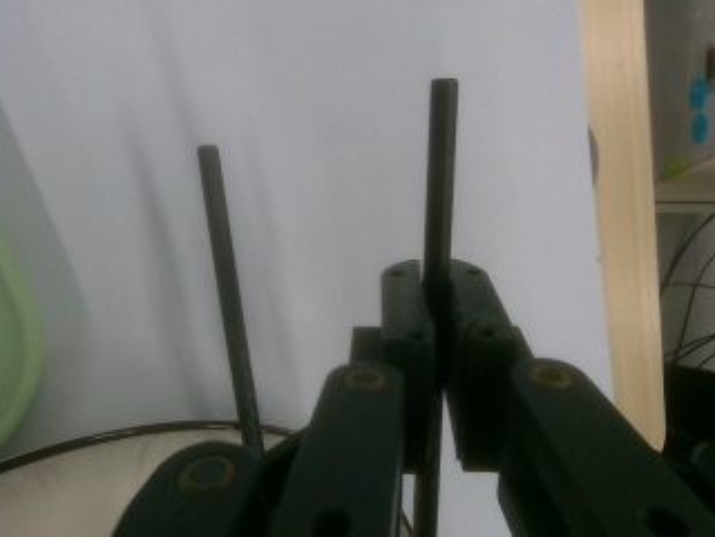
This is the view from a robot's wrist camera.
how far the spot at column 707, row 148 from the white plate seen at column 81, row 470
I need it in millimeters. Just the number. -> 2007
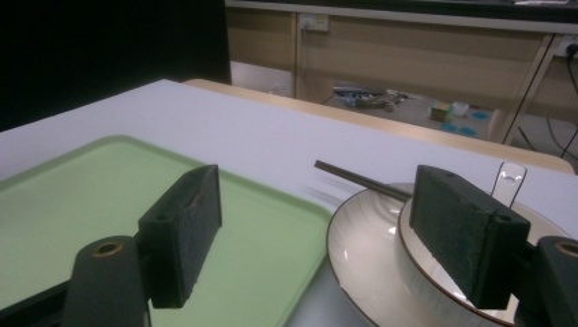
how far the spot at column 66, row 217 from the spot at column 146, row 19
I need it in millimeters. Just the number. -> 691
